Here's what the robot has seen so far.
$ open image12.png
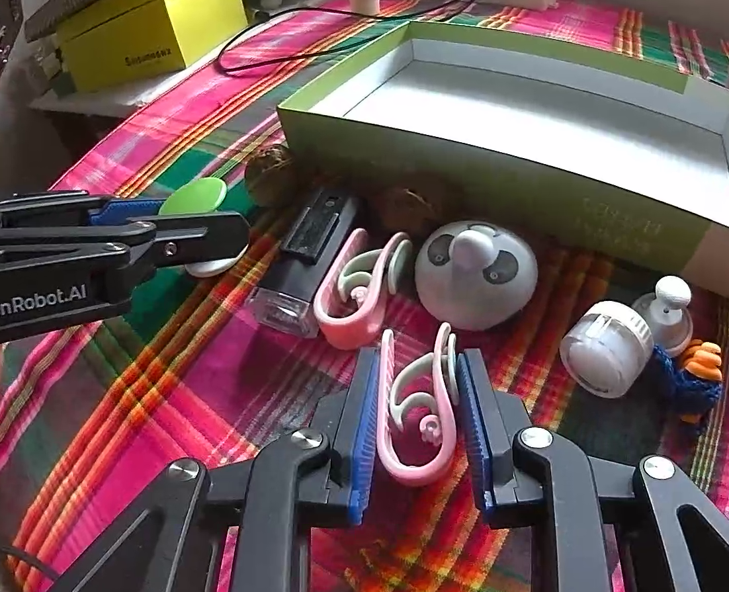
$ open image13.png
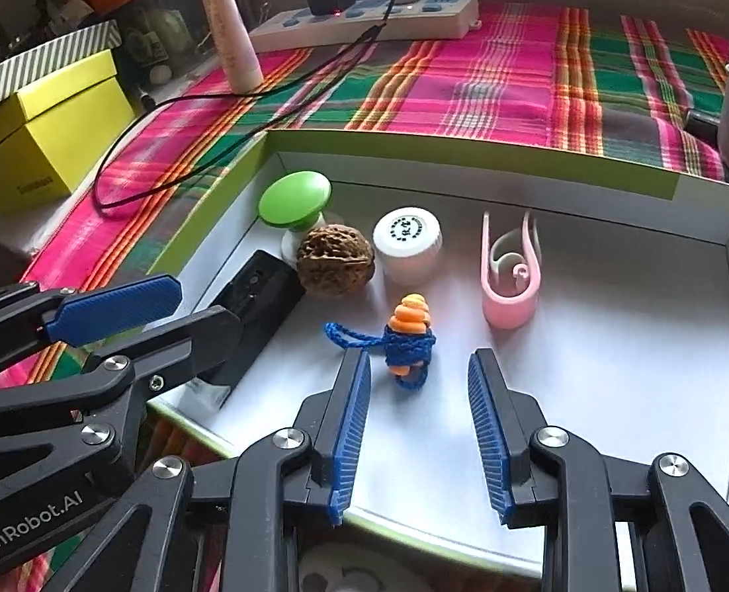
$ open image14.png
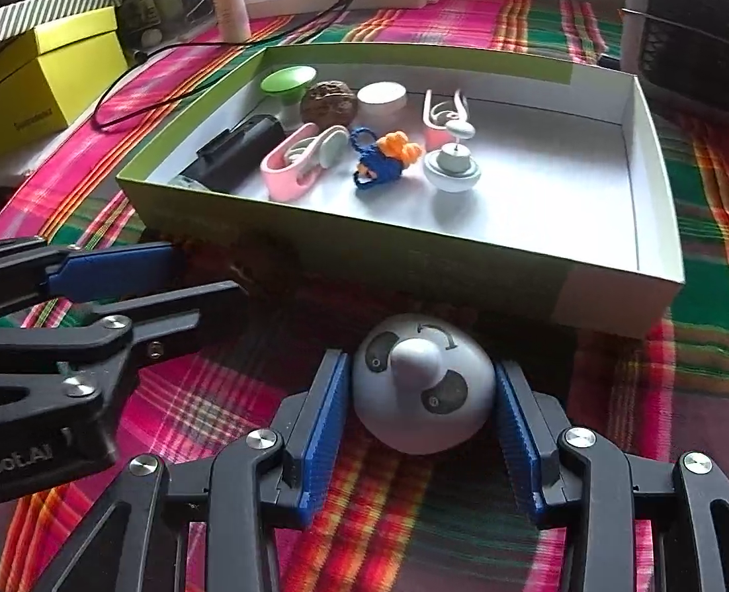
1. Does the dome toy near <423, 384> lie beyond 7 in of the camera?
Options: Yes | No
No
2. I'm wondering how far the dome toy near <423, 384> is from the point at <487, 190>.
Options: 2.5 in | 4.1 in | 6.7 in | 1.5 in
4.1 in
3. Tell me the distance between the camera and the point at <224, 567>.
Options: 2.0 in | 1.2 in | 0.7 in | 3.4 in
2.0 in
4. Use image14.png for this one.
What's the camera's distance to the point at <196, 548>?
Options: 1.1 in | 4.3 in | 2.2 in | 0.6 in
4.3 in
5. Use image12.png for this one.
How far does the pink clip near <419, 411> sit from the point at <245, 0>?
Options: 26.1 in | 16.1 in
26.1 in
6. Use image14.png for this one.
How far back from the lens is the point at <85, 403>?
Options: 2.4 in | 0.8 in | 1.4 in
2.4 in
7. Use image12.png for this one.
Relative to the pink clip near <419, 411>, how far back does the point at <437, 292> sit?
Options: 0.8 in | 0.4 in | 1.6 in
0.8 in
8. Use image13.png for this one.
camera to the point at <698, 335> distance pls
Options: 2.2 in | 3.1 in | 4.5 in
4.5 in
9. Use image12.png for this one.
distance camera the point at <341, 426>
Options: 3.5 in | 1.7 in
3.5 in
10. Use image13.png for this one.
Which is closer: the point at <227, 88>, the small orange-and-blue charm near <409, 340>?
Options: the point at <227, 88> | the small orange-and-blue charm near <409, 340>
the small orange-and-blue charm near <409, 340>
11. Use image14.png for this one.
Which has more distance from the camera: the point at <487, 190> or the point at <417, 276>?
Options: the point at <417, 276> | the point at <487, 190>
the point at <487, 190>
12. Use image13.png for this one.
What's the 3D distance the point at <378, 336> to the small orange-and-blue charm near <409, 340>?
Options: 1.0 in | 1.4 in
1.0 in
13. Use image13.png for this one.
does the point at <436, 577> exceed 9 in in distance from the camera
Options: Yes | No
No
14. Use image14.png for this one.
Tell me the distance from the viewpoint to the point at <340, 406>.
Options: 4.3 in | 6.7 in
4.3 in
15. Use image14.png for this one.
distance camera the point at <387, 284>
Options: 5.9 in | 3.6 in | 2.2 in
5.9 in
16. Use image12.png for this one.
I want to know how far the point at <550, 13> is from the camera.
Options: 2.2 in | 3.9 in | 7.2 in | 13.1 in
13.1 in
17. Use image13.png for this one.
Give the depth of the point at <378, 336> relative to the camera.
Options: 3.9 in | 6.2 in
6.2 in
